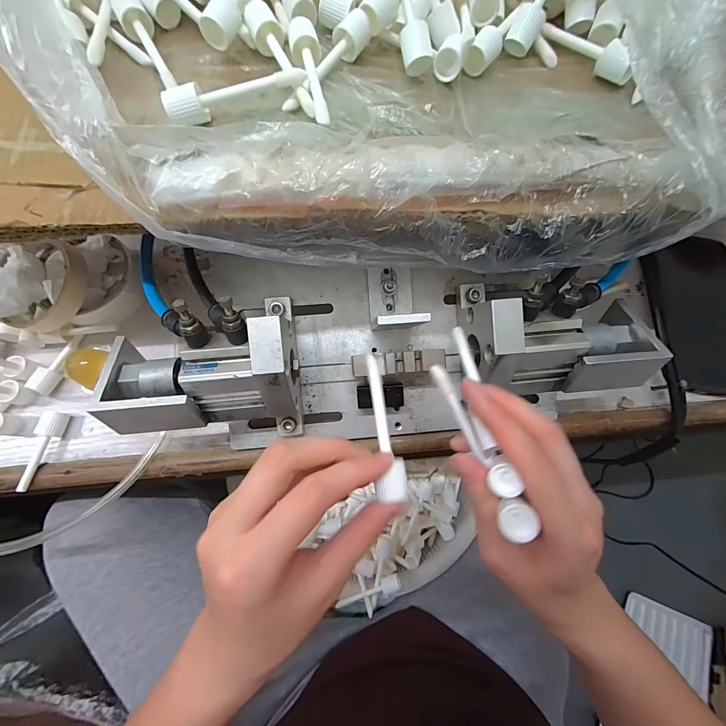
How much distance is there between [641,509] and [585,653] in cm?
114.1

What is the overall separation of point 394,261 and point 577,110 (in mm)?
155

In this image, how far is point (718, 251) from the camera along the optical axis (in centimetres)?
35.7

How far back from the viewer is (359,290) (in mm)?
280

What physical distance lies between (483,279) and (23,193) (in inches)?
12.22

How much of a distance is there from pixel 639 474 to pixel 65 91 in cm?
141.6

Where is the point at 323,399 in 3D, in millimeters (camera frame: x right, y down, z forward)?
(-33, 31, 281)

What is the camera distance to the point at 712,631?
35.90 inches

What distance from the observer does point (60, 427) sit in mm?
289

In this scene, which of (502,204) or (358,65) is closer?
(502,204)

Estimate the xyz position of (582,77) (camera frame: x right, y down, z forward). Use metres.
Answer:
(0.150, -0.195, 0.230)

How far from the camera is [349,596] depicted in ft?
1.33

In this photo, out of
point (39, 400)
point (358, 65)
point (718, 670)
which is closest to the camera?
point (358, 65)

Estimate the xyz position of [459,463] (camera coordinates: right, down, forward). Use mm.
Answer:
(56, 59, 198)

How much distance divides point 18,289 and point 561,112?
1.420ft

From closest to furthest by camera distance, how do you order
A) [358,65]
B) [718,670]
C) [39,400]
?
1. [358,65]
2. [39,400]
3. [718,670]

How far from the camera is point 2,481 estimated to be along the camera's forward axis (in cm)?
27.6

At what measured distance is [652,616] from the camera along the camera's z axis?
0.92 m

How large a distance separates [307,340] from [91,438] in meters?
0.21

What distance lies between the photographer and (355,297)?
0.28m

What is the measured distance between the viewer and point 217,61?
220 mm

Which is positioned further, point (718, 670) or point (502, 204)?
point (718, 670)

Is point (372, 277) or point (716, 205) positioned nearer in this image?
point (716, 205)
